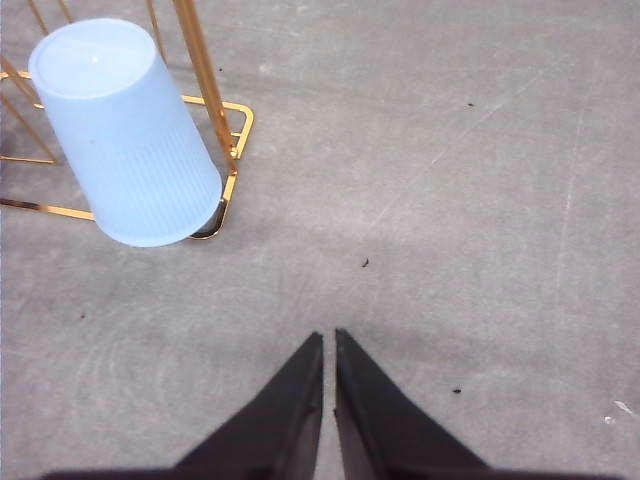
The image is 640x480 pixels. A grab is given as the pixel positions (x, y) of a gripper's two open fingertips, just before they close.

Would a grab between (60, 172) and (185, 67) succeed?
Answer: Yes

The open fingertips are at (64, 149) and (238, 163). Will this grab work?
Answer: No

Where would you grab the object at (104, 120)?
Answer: [[39, 153], [200, 87]]

